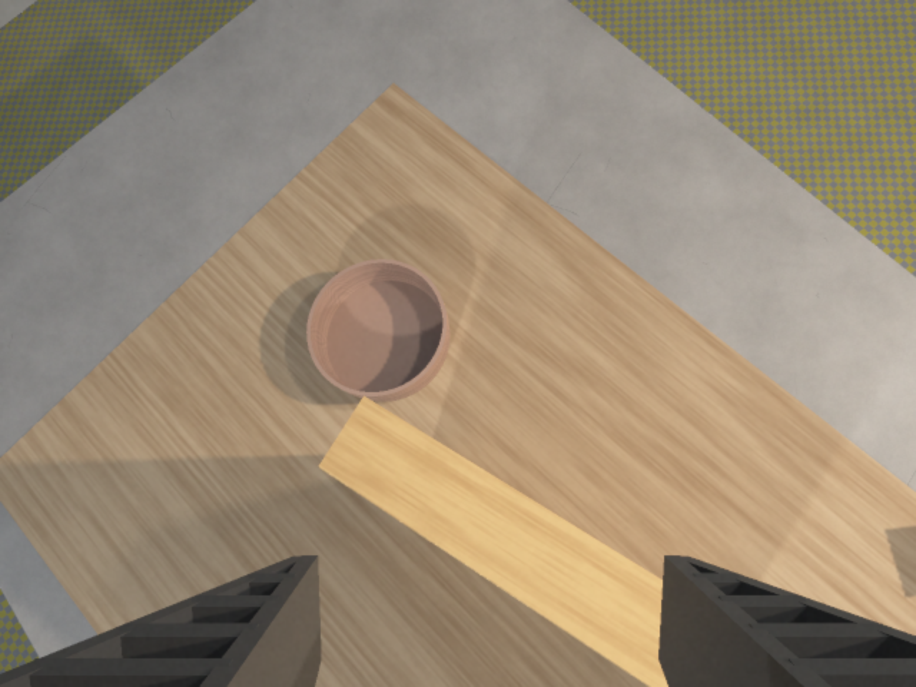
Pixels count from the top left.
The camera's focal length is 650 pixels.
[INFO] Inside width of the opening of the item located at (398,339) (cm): 9.3
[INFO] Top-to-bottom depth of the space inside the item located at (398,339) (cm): 3.0
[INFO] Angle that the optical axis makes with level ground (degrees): 73
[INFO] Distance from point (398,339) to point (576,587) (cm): 27.4
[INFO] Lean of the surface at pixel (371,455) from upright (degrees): 90
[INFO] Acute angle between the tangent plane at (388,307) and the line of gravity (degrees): 90
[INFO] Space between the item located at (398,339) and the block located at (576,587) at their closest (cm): 4.3
